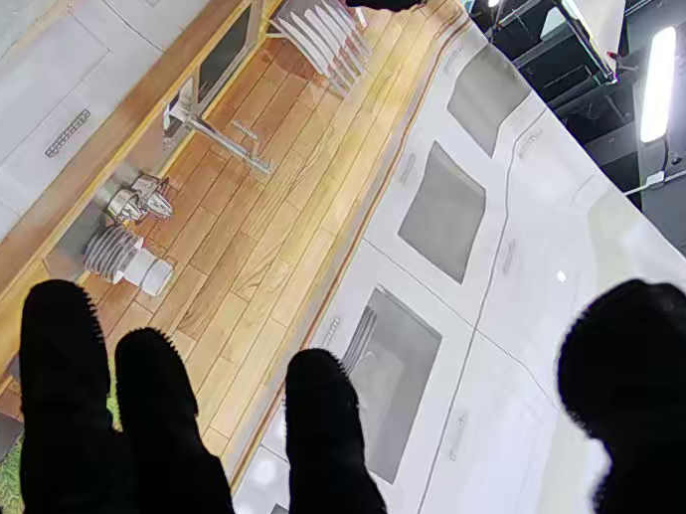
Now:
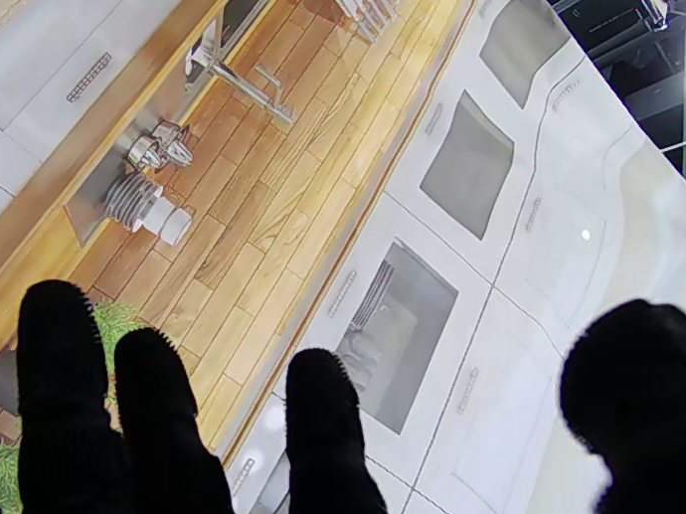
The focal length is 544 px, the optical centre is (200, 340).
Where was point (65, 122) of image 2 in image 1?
[44, 177]
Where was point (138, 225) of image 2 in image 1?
[119, 276]
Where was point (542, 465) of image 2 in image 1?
[538, 508]
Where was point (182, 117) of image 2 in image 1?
[161, 170]
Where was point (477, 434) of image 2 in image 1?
[471, 481]
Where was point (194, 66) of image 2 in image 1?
[172, 121]
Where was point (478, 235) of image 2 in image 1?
[458, 279]
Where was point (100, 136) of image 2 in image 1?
[81, 188]
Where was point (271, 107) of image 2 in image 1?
[249, 160]
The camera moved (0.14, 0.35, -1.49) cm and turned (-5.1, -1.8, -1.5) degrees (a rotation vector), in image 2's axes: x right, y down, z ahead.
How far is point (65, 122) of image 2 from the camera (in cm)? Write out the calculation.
In image 1: (44, 177)
Lens distortion: small
Without the rotation = (44, 177) rotated by (5.1, 1.8, 1.5) degrees = (63, 120)
Parallax in x = 63 - 65 = -2 px, too small to triangulate
Depth ≈ 58.7 cm
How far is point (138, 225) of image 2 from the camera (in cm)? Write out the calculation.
In image 1: (119, 276)
Lens distortion: small
Without the rotation = (119, 276) rotated by (5.1, 1.8, 1.5) degrees = (138, 225)
Parallax in x = 138 - 138 = 0 px, too small to triangulate
Depth ≈ 59.1 cm
